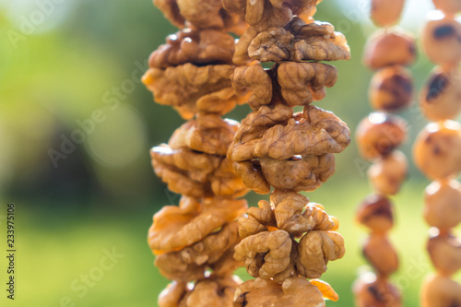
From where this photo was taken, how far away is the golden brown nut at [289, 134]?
16.6 cm
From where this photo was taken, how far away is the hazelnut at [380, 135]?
23.2 cm
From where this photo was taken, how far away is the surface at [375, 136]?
23.2 cm
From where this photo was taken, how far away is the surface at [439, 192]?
21.0 cm
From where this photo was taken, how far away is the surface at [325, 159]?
17.0 cm
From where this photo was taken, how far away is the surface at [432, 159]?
20.9 cm
